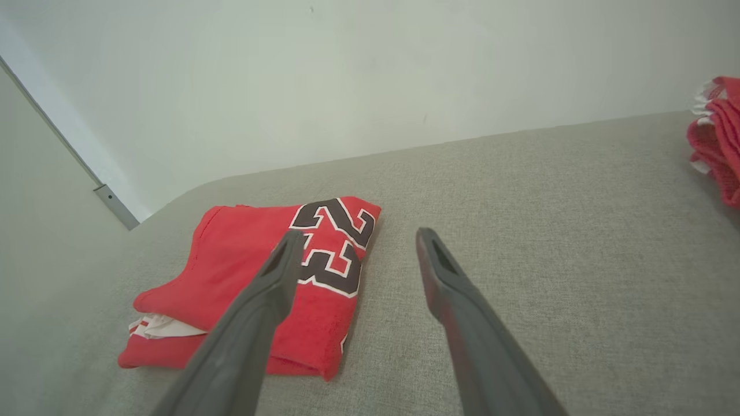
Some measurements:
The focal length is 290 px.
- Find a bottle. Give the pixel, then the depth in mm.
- No bottle in view, so I can't say.
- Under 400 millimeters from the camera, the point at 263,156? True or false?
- false
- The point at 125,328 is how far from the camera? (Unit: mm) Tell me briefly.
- That's 293 millimeters.
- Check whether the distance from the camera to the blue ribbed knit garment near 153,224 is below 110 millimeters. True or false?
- This photo doesn't show any blue ribbed knit garment.
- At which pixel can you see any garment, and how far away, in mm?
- 242,253, 247 millimeters
